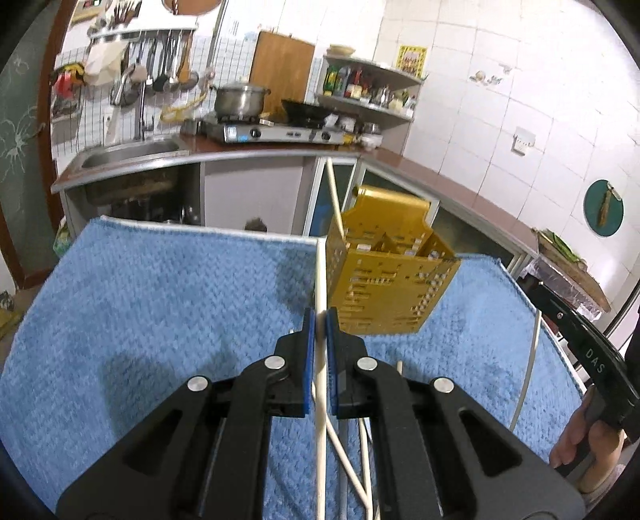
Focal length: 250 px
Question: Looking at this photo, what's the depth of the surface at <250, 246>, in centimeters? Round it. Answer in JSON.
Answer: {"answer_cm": 41}

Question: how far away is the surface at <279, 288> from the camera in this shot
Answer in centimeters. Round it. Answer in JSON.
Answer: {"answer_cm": 35}

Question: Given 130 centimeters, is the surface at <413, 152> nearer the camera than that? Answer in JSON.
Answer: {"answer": false}

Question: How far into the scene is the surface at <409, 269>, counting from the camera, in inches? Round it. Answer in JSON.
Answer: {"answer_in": 10}

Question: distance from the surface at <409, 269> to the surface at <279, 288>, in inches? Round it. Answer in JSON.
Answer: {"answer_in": 7}

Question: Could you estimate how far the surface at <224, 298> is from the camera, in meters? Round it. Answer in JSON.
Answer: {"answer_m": 0.30}

